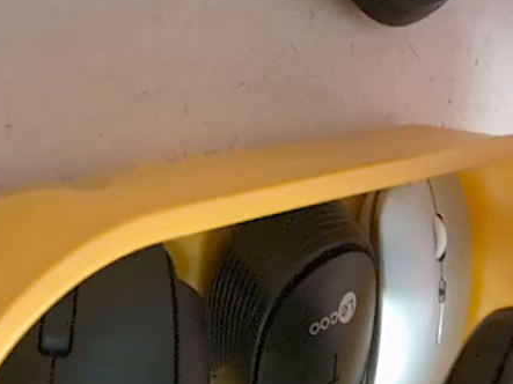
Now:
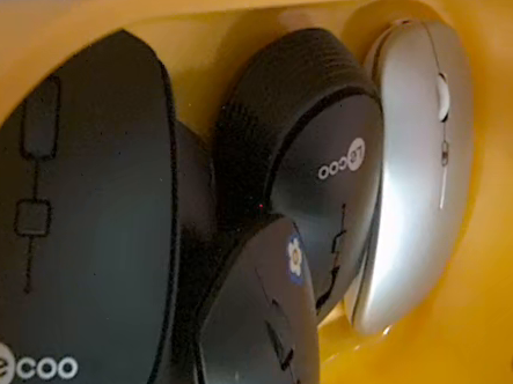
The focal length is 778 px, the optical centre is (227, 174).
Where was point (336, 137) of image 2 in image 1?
[328, 292]
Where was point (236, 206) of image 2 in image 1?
[231, 358]
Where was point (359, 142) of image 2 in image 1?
[350, 296]
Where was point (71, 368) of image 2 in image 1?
out of view
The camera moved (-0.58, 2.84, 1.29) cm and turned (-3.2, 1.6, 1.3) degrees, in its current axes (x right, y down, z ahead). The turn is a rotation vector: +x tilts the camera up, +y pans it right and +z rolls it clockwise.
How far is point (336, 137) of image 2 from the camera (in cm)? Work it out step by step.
In image 1: (328, 292)
Lens distortion: small, but non-square pixels can throw off triangulation
Depth ≈ 22.0 cm
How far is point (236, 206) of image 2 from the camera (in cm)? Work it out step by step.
In image 1: (231, 358)
Lens distortion: small, but non-square pixels can throw off triangulation
Depth ≈ 21.3 cm
